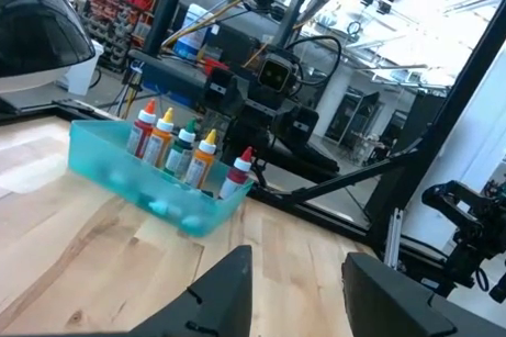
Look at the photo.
Project the fingertip-to-orange bottle at 204,154 vector onto the approach axis: how long is it?
380 mm
Would you say the orange bottle at 204,154 is left or right of the gripper?
Left
